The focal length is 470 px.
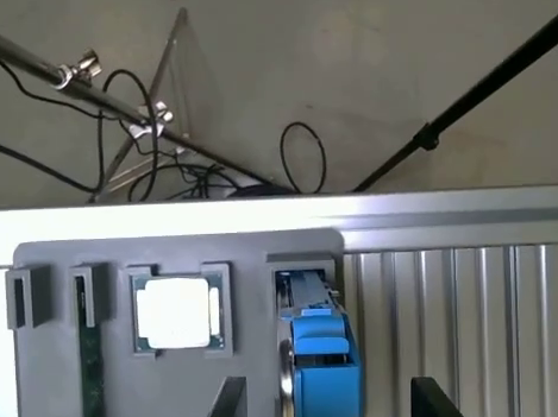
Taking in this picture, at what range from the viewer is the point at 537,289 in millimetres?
300

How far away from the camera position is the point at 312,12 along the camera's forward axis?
111.9 centimetres

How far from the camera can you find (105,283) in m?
0.29

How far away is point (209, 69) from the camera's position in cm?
111.7

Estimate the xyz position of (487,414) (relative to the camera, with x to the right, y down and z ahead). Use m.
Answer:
(0.137, 0.135, 0.301)

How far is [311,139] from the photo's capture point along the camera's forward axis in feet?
3.66

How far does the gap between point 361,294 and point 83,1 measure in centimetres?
111.9

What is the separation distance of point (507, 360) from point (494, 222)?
0.299ft

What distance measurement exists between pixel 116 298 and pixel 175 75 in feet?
3.00

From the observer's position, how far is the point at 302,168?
3.650 ft

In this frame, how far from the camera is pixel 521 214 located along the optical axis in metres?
0.30

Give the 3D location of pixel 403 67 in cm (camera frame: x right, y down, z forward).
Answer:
(30.1, -34.1, 111.8)

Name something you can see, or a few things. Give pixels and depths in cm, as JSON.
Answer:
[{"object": "memory stick", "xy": [93, 359], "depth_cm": 28.9}, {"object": "disk", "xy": [324, 377], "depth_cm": 14.3}, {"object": "processor chip", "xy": [175, 311], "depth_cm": 28.3}]

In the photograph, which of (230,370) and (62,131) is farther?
(62,131)

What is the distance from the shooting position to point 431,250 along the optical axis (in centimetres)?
30.1

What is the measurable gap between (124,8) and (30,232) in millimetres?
981

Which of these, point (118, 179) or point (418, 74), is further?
point (418, 74)

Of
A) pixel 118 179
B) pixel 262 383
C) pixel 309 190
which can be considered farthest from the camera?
pixel 309 190
